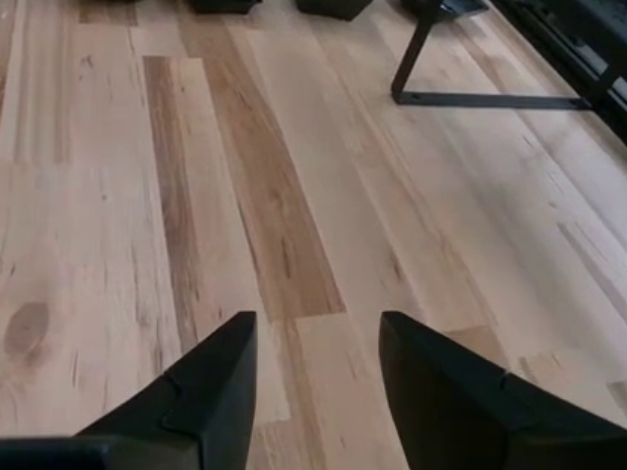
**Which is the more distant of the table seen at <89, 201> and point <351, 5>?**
Point <351, 5>

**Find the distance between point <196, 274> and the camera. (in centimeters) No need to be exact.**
25 cm

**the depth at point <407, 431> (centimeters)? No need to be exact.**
9 cm

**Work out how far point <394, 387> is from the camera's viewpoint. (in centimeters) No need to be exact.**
10 cm

